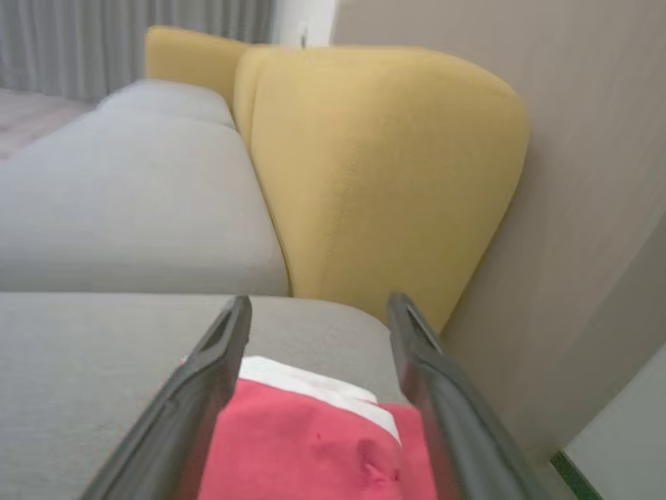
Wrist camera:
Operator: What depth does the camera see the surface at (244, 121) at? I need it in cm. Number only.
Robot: 167.7
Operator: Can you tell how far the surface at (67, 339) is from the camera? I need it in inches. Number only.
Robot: 11.0
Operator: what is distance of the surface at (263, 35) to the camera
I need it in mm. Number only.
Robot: 3274
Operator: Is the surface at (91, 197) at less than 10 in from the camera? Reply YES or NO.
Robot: NO
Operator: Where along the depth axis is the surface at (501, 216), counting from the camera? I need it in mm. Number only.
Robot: 577
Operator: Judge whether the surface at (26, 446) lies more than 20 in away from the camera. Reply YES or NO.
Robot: NO
